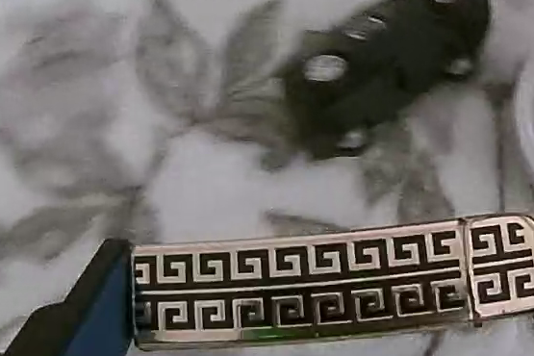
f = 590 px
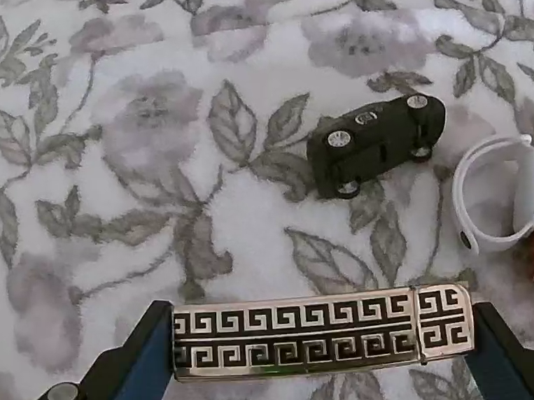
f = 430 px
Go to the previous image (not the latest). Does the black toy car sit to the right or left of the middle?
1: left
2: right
2
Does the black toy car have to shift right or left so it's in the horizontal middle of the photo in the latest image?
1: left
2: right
1
